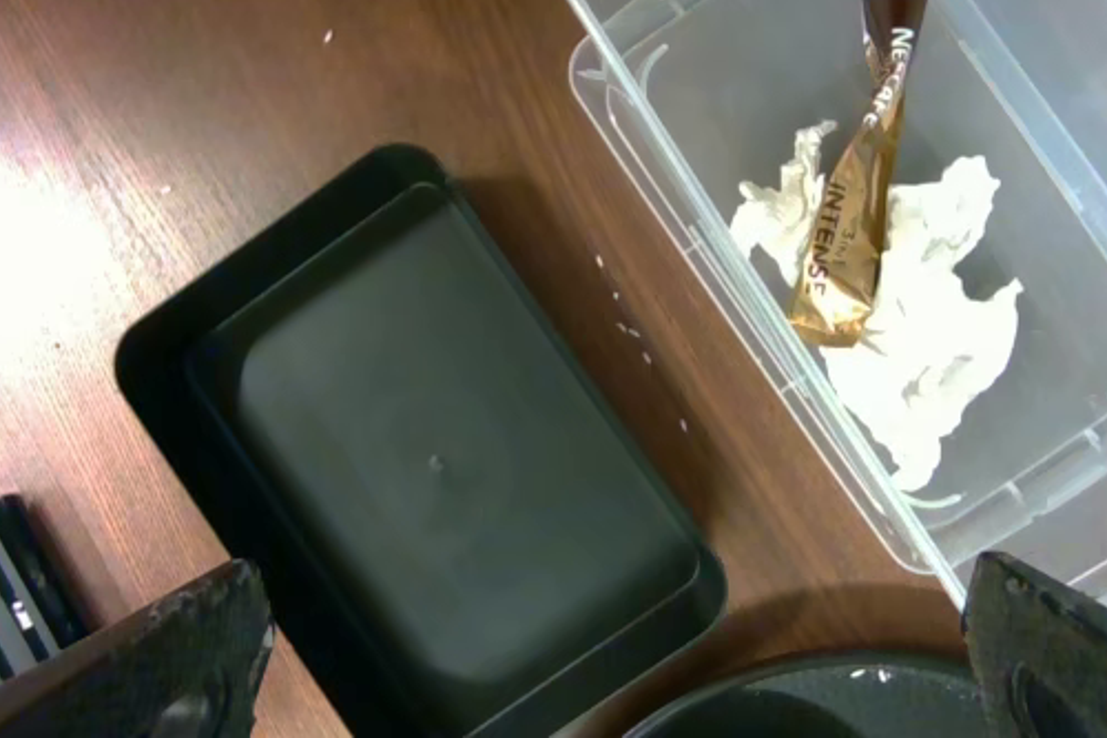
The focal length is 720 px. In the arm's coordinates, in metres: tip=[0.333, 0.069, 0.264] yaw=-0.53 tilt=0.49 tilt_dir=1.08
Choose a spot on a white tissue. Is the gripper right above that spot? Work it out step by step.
White tissue: at (928, 360)
Where the gripper would land: (631, 426)
Error right in the image ~ 0.141 m
Error up in the image ~ 0.035 m
Image right, in the arm's axes = (cos(yaw), sin(yaw)) = (cos(-0.53), sin(-0.53)) = (0.863, -0.506)
Image up, in the arm's axes = (-sin(yaw), cos(yaw)) = (0.506, 0.863)
Move = error right * image right + error up * image up = 0.141 * (0.863, -0.506) + 0.035 * (0.506, 0.863) = (0.139, -0.041) m
Target = tip + move = (0.333, 0.069) + (0.139, -0.041) = (0.472, 0.028) m
Distance to move = sqrt(0.139**2 + (-0.041)**2) = 0.145 m
Lined up (within 0.02 m)? 0.145 >= 0.02, so no
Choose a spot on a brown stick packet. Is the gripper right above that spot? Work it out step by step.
Brown stick packet: at (831, 306)
Where the gripper would land: (631, 426)
Error right in the image ~ 0.093 m
Error up in the image ~ 0.059 m
Image right, in the arm's axes = (cos(yaw), sin(yaw)) = (cos(-0.53), sin(-0.53)) = (0.863, -0.506)
Image up, in the arm's axes = (-sin(yaw), cos(yaw)) = (0.506, 0.863)
Move = error right * image right + error up * image up = 0.093 * (0.863, -0.506) + 0.059 * (0.506, 0.863) = (0.110, 0.004) m
Target = tip + move = (0.333, 0.069) + (0.110, 0.004) = (0.443, 0.073) m
Distance to move = sqrt(0.110**2 + 0.004**2) = 0.110 m
Lined up (within 0.02 m)? 0.110 >= 0.02, so no
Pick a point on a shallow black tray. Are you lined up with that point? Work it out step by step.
Shallow black tray: at (408, 462)
Where the gripper would land: (631, 426)
Error right in the image ~ -0.115 m
Error up in the image ~ -0.020 m
Image right, in the arm's axes = (cos(yaw), sin(yaw)) = (cos(-0.53), sin(-0.53)) = (0.863, -0.506)
Image up, in the arm's axes = (-sin(yaw), cos(yaw)) = (0.506, 0.863)
Move = error right * image right + error up * image up = -0.115 * (0.863, -0.506) + (-0.020) * (0.506, 0.863) = (-0.109, 0.041) m
Target = tip + move = (0.333, 0.069) + (-0.109, 0.041) = (0.224, 0.110) m
Distance to move = sqrt((-0.109)**2 + 0.041**2) = 0.116 m
Lined up (within 0.02 m)? 0.116 >= 0.02, so no
